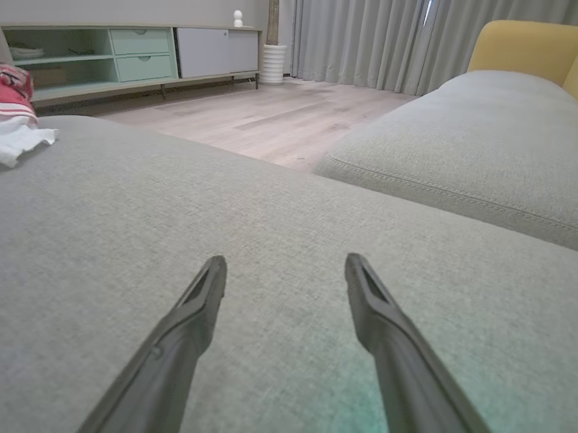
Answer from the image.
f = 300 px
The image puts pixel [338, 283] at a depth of 143 mm.
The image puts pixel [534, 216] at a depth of 343 mm.
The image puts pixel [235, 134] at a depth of 1686 mm.
